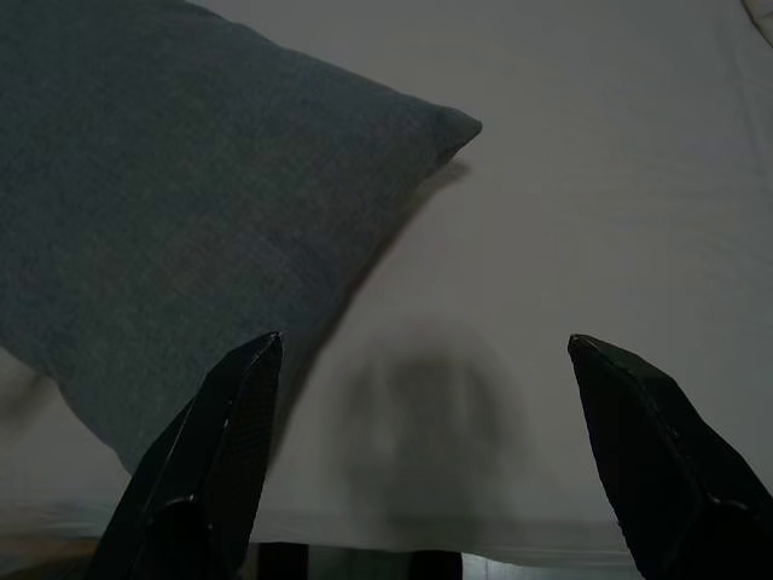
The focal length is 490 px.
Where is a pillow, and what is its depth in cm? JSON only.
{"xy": [170, 204], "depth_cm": 23.5}
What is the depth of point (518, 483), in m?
0.276
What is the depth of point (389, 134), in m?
0.263
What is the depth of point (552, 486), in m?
0.274
